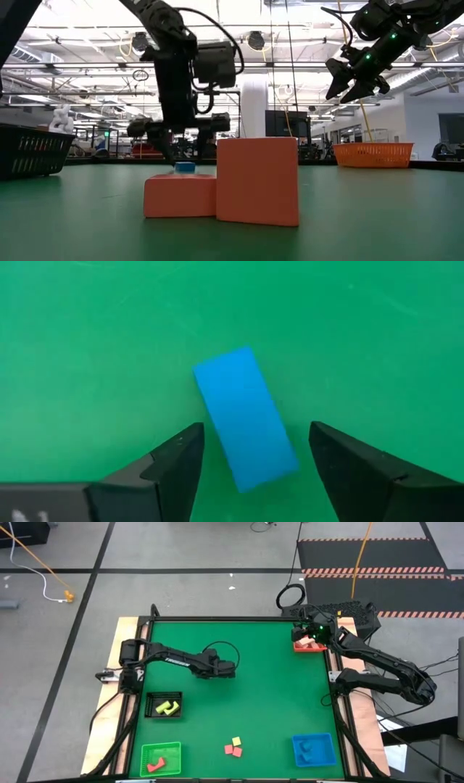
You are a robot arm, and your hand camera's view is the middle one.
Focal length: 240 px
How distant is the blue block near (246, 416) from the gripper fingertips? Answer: 1.2 centimetres
